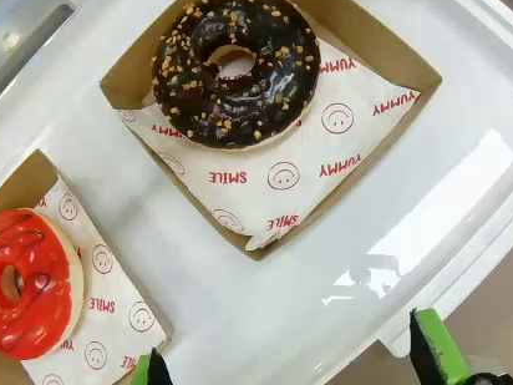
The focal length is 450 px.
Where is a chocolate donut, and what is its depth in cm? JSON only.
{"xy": [245, 110], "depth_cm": 22.3}
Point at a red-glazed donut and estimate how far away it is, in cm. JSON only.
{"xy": [26, 328], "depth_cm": 21.8}
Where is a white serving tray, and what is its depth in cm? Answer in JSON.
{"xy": [264, 329], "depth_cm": 22.6}
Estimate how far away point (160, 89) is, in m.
0.230
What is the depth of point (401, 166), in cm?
23.3
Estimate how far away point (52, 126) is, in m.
0.262
